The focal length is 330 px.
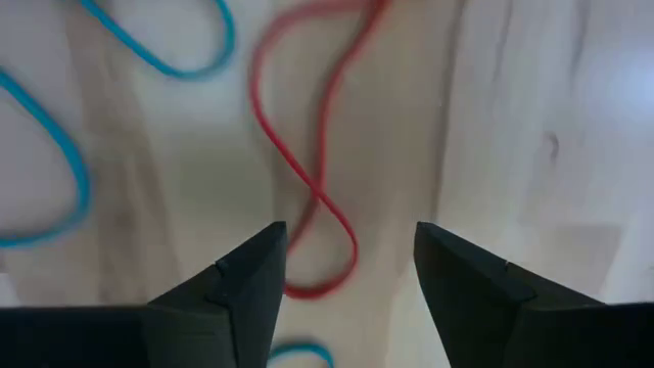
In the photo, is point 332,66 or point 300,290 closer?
point 332,66

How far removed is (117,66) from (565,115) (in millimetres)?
144

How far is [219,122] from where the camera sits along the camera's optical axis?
0.103 meters

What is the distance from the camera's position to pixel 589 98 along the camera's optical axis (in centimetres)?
11.1

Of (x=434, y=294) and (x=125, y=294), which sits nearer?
(x=434, y=294)

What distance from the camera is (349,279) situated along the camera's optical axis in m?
0.125

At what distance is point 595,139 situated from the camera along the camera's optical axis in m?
0.116

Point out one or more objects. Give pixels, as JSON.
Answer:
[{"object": "twisted red band", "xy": [322, 194]}]

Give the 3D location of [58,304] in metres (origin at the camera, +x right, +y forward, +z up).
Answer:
(-0.096, 0.118, -0.043)

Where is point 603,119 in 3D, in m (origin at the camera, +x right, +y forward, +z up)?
(0.097, 0.114, 0.022)

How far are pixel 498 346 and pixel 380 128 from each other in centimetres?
6.8

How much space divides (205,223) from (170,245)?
0.015m

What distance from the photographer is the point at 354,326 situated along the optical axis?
132 millimetres

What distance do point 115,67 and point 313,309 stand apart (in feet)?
0.343

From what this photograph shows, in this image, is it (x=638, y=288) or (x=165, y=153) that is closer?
(x=165, y=153)

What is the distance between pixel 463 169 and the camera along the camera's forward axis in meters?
0.115

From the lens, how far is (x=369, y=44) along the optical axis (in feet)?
0.328

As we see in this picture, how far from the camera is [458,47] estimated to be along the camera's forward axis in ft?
0.336
